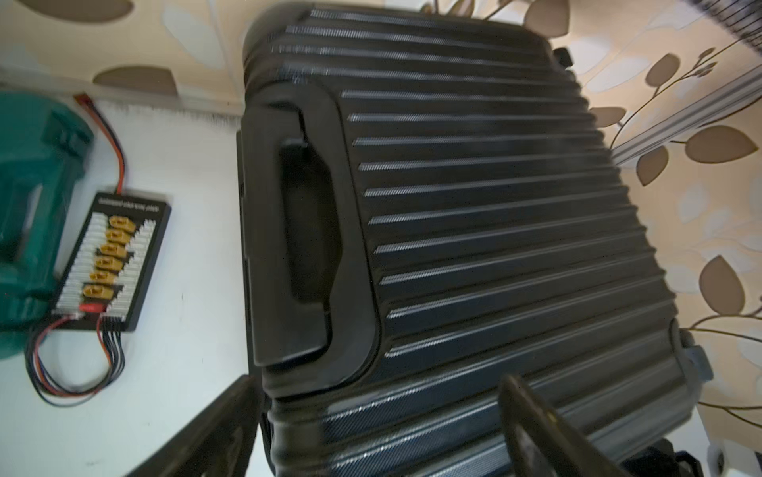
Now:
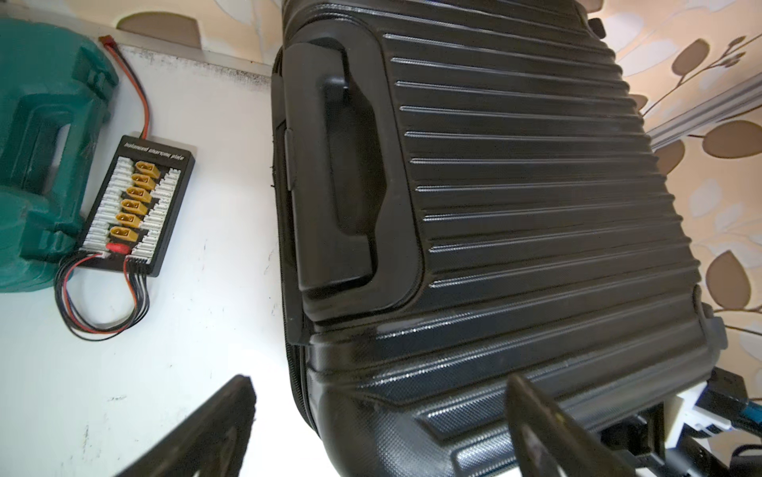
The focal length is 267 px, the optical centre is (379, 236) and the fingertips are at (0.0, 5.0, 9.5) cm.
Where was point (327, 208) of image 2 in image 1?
[282, 277]
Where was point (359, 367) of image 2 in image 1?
[316, 450]
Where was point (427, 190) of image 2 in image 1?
[385, 251]
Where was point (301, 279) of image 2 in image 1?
[256, 355]
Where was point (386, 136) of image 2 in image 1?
[343, 199]
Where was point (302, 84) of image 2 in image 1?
[258, 151]
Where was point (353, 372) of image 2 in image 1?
[309, 456]
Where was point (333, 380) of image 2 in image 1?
[289, 464]
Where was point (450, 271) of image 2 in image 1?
[409, 335]
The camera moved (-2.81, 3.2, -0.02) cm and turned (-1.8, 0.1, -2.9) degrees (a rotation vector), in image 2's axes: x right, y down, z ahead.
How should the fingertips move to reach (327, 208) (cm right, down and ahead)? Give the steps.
Match in image 1: (282, 277)
Lens distortion: small, but non-square pixels can throw off triangulation
Depth: about 16.0 cm
Right of the camera = (x - centre x) * depth / focal length = (327 - 379) * 16.0 / 267 = -3.1 cm
Down from the camera = (y - centre y) * depth / focal length = (208 - 236) * 16.0 / 267 = -1.7 cm
Offset = (right, down, depth) - fingertips = (-3.1, -1.7, 16.0) - (0.0, 5.0, 9.5) = (-3.1, -6.7, 6.5) cm
Would closing now pinch that exact spot? no
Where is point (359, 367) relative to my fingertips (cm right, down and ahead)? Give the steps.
Match in image 1: (316, 450)
Lens distortion: small
Without the rotation = (316, 450) rotated by (1.8, -0.1, 2.9) degrees = (307, 433)
Shift in y = 433 - 367 = 66 px
Pixels from centre = 433 - 236 = 197 px
Depth = (focal length * move down - pixels from centre * move ahead) / shift = (267 * 3.2 - 197 * (-0.02)) / 66 = (854.4 - (-3.94)) / 66 = 858.34 / 66 = 13.0 cm
Right of the camera: about -1.0 cm
Down from the camera: about 6.0 cm
Offset = (right, down, depth) - fingertips = (-1.0, 6.0, 13.0) - (0.0, 5.0, 9.5) = (-1.0, 1.0, 3.5) cm
Would closing now pinch that exact spot? no
